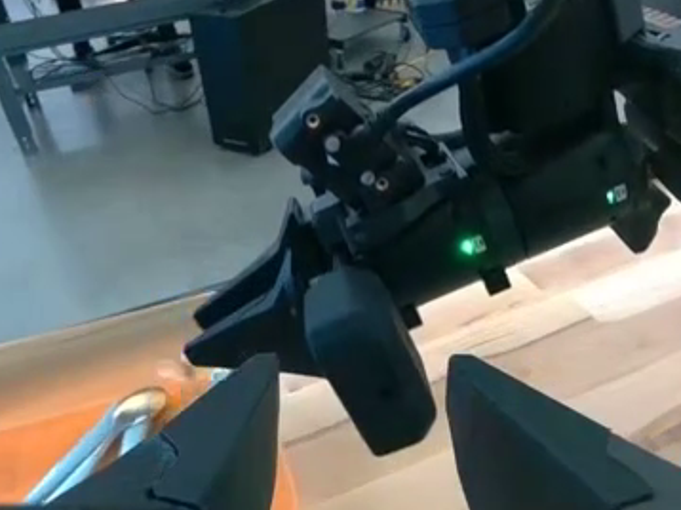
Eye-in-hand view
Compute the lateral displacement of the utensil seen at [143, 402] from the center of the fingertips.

12.4 centimeters left

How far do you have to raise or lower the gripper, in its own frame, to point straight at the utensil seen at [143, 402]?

17.3 centimeters down

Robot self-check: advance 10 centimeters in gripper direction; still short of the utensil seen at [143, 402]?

yep

